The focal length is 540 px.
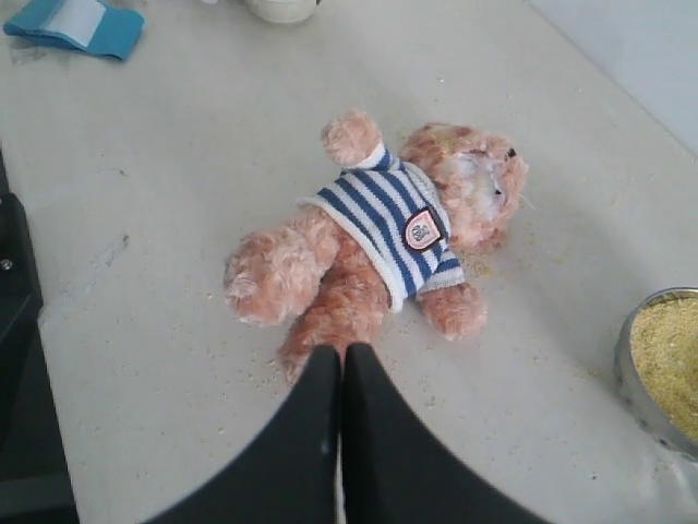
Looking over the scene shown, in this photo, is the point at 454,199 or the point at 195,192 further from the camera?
the point at 195,192

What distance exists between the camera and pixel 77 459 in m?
0.401

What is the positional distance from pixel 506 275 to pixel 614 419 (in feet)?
0.497

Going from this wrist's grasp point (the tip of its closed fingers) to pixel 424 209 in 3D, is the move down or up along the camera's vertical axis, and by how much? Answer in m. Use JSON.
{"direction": "up", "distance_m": 0.057}

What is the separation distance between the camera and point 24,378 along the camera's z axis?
1.437 ft

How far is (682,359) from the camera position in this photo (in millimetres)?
443

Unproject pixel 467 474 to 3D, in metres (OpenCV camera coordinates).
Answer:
(0.016, 0.031, 0.072)

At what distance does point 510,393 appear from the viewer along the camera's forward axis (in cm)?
45.7

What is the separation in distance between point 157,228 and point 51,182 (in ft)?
0.404

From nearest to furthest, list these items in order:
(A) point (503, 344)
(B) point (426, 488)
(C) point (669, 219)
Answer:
(B) point (426, 488) → (A) point (503, 344) → (C) point (669, 219)

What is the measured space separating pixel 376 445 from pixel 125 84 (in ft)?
2.122

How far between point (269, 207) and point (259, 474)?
48.6 cm

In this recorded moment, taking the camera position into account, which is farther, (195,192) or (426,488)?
(195,192)

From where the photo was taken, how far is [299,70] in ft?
2.202

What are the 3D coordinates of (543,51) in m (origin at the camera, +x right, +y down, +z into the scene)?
(0.267, -0.254, 0.734)

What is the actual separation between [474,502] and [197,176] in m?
0.535

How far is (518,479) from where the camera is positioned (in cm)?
41.8

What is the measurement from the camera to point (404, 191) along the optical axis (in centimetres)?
44.4

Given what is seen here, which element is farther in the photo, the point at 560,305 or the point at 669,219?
the point at 669,219

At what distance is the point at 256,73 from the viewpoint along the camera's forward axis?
662mm

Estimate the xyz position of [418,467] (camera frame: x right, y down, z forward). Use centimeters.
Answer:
(1.0, 3.0, 7.2)

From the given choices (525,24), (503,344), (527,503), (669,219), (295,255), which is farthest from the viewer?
(525,24)

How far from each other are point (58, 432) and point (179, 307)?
0.130 meters

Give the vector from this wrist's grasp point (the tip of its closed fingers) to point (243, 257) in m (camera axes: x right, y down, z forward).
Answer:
(-0.067, -0.020, 0.234)

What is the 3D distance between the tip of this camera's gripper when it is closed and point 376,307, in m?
0.302

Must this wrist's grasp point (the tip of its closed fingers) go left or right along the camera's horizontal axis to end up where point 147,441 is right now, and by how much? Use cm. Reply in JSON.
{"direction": "left", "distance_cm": 15.0}

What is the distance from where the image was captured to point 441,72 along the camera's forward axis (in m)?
0.692
